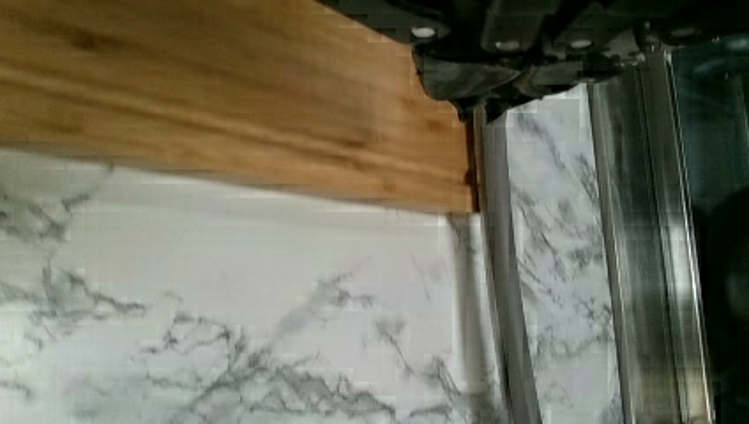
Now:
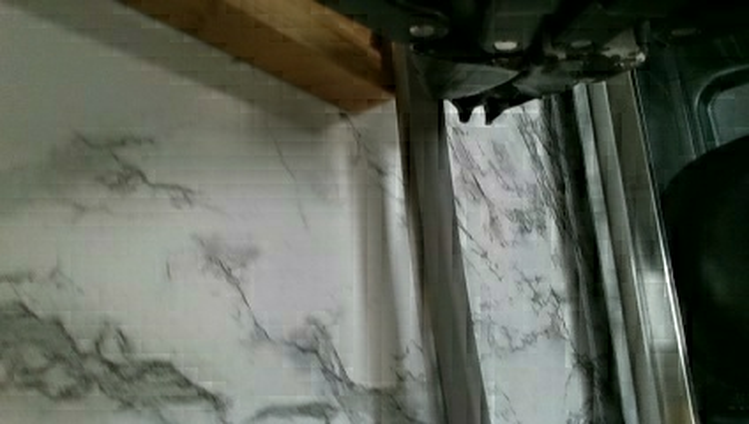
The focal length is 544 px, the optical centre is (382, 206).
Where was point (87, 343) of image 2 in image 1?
[333, 388]
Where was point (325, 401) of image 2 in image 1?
[445, 404]
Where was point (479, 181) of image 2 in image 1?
[546, 236]
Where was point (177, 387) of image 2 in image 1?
[372, 404]
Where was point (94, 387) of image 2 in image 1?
[338, 409]
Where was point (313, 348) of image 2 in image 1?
[437, 374]
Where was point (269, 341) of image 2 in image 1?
[413, 374]
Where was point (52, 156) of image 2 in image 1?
[311, 296]
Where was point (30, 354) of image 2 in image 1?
[313, 396]
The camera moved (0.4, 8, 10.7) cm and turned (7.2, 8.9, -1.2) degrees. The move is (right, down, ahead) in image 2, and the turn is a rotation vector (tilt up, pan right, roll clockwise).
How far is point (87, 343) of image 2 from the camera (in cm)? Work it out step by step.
In image 1: (333, 388)
Lens distortion: small
With the camera's turn undone = (333, 388) rotated by (-7.2, -8.9, 1.2) degrees = (236, 472)
Disparity in x = 236 − 87 = 149 px
Pixels from centre = 236 − 382 = -146 px
Depth = (focal length × move right − pixels from centre × move ahead) / disparity = (544 × 0.4 − (-146) × 10.7) / 149 = (217.6 − (-1562.2)) / 149 = 1779.8 / 149 = 11.9 cm
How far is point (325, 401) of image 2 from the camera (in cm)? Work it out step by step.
In image 1: (445, 404)
Lens distortion: small
With the camera's turn undone = (445, 404) rotated by (-7.2, -8.9, 1.2) degrees = (356, 485)
Disparity in y = 485 − 401 = 84 px
Pixels from centre = 485 − 206 = 279 px
Depth = (focal length × move down − pixels from centre × move ahead) / disparity = (544 × 8 − 279 × 10.7) / 84 = (4352 − 2985.3) / 84 = 1366.7 / 84 = 16.3 cm
